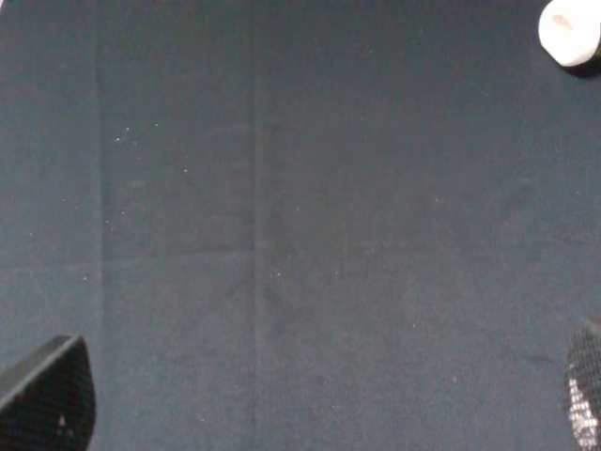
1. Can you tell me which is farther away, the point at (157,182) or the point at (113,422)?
The point at (157,182)
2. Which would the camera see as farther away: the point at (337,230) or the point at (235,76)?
The point at (235,76)
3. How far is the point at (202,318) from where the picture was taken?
0.368 m
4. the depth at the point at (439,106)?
0.465 m
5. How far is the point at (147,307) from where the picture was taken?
0.371 m
